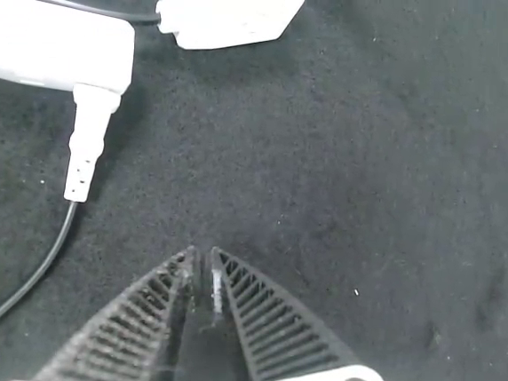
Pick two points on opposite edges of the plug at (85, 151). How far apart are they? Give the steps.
Actual size ≈ 3.8 cm
Opposite edges: (75, 201), (98, 88)
Size in pixels = √((98 - 75)² + (201 - 88)²) = 115 px
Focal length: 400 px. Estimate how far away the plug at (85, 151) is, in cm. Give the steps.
Distance = focal length · actual size / size in pixels = 400 · 3.8 / 115 = 13.2 cm
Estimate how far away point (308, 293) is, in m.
0.17
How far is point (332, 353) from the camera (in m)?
0.09
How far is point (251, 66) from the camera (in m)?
0.17
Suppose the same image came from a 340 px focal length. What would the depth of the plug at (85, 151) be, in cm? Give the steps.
Distance = focal length · actual size / size in pixels = 340 · 3.8 / 115 = 11.2 cm
